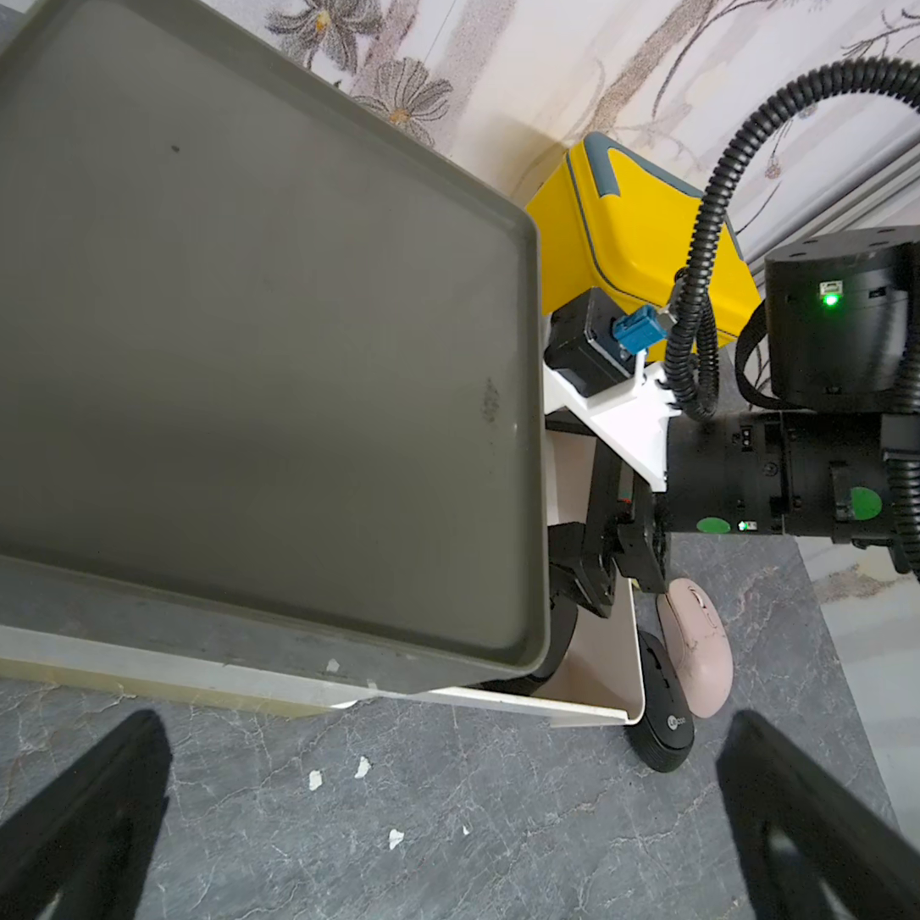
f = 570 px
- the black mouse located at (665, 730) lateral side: Right
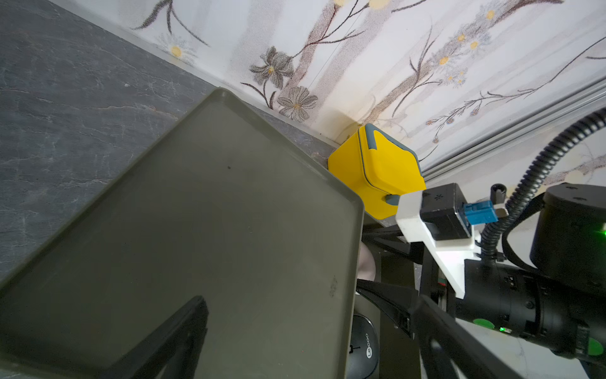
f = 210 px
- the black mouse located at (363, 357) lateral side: Right
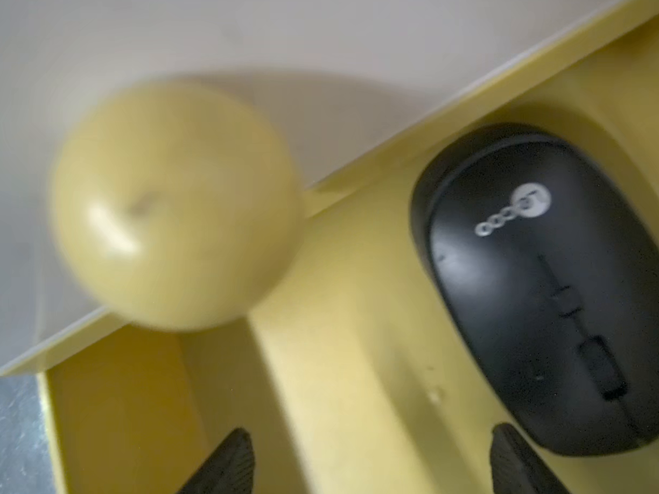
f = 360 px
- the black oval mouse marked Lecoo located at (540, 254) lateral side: Right
